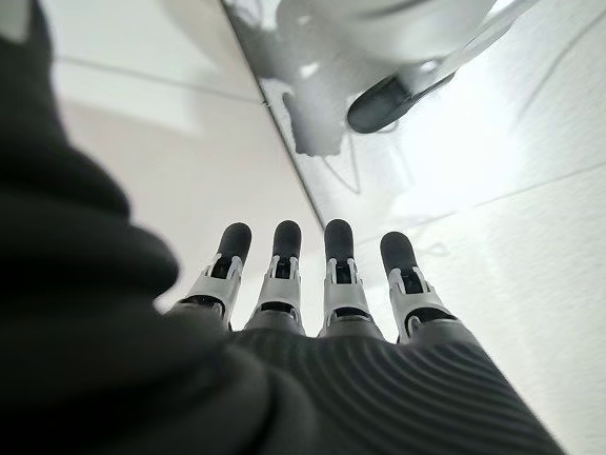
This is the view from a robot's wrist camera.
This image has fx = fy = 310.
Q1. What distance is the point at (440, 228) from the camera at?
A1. I'd say 55.7 centimetres.

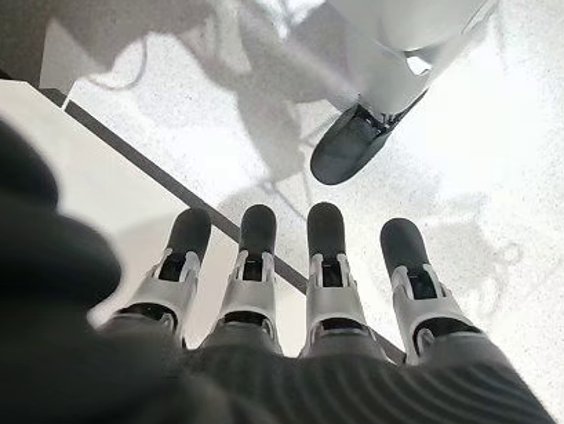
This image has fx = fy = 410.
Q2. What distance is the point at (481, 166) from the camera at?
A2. I'd say 50.8 centimetres.

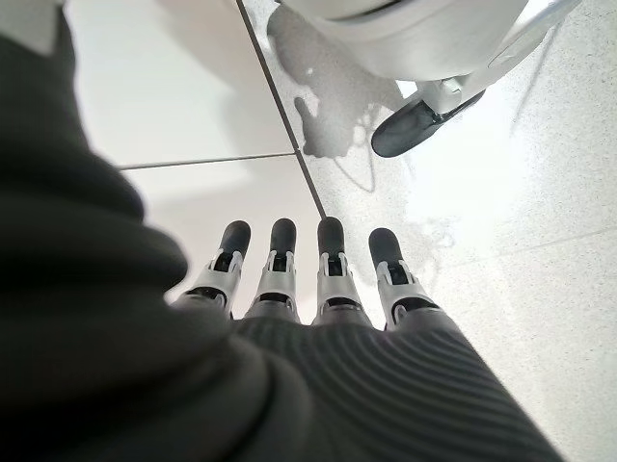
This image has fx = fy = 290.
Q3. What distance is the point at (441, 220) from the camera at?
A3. I'd say 49.8 centimetres.

